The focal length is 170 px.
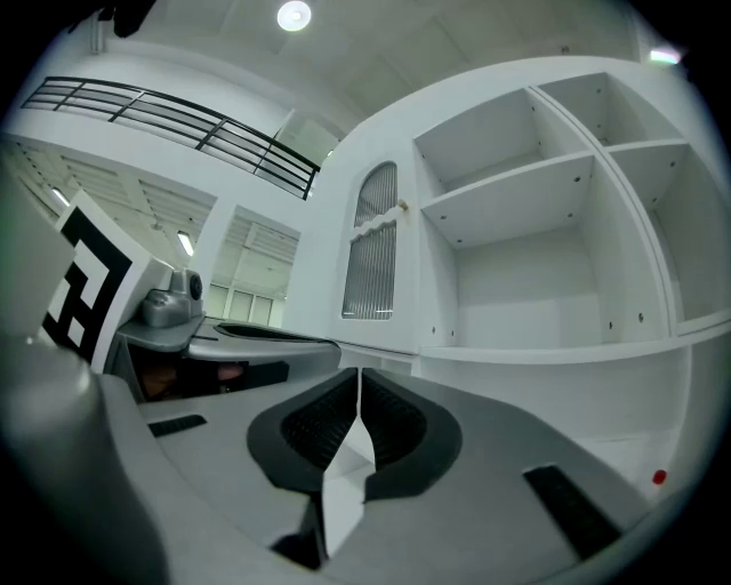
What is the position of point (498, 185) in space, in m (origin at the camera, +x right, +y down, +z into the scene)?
(0.270, -0.200, 0.260)

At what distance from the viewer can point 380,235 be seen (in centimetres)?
44.3

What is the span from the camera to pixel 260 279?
159.37 inches

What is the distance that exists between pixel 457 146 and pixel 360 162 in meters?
1.07

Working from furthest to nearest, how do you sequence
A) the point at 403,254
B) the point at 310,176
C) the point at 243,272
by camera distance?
the point at 243,272 → the point at 310,176 → the point at 403,254

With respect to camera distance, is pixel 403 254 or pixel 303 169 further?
pixel 303 169

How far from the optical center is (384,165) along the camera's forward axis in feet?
1.72

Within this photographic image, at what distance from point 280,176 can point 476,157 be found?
2445mm

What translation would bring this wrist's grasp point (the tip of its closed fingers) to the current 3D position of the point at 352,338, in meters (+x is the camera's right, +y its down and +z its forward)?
(-0.017, 0.073, 0.304)

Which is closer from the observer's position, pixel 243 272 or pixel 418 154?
pixel 418 154

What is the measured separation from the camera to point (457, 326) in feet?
1.48

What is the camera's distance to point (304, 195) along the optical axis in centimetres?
221.6

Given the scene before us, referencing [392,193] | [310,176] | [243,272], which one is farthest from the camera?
[243,272]

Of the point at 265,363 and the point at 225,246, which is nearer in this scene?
the point at 265,363

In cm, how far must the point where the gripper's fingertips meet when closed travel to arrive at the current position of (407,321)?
22.9

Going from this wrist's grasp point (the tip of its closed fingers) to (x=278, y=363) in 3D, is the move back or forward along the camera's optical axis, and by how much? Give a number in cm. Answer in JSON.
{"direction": "back", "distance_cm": 2.6}

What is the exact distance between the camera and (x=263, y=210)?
1.63 meters

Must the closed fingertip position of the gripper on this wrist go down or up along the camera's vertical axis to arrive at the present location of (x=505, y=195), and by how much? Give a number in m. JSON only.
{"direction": "up", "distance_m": 0.244}

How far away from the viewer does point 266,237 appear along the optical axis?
2.29 m

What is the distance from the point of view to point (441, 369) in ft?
1.14

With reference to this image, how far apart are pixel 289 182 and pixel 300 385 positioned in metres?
2.73

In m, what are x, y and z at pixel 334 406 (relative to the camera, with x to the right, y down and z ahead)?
(-0.015, 0.062, 0.079)

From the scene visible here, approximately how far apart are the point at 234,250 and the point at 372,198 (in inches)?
124.87

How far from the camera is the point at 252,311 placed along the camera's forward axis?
5.67 meters

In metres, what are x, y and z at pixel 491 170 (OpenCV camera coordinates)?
(0.465, -0.417, 0.464)

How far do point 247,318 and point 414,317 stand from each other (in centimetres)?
675.4

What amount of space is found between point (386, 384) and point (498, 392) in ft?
1.50
